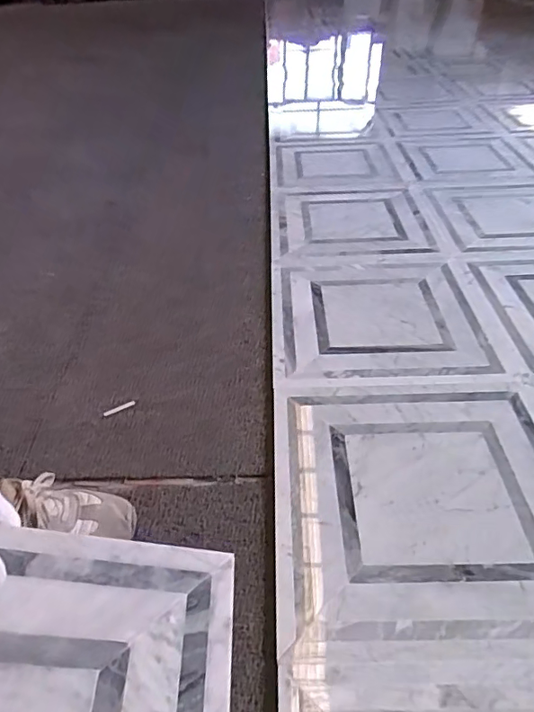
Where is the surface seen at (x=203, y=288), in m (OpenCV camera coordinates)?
(-0.141, -0.151, 1.143)

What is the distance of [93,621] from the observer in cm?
40.0

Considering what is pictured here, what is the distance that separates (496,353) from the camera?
875mm

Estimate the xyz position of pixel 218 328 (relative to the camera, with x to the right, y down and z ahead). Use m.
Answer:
(-0.095, -0.053, 0.993)

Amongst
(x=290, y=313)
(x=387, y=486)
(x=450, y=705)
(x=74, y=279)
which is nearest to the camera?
(x=450, y=705)

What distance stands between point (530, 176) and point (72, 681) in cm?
161.8

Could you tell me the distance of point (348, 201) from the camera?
4.634 feet

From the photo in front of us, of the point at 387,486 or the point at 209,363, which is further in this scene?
the point at 209,363

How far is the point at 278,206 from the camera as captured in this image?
1397mm

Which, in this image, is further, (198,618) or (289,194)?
(289,194)

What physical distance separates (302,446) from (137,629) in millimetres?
362

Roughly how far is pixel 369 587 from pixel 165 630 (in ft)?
0.845

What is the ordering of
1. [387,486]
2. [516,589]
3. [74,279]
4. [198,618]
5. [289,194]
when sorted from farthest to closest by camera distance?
1. [289,194]
2. [74,279]
3. [387,486]
4. [516,589]
5. [198,618]

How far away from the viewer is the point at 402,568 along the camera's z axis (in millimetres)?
587

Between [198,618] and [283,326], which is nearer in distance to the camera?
[198,618]

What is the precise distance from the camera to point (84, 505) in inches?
24.60

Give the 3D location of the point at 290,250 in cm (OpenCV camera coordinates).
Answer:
(5.5, -24.3, 117.8)

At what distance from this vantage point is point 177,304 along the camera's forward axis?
1.084 m

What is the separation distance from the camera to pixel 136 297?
112.3cm

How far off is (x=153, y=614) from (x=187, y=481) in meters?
0.293

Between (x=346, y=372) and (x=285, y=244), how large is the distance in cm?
46.5

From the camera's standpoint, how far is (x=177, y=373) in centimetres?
89.3

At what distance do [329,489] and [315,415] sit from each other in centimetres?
13.4
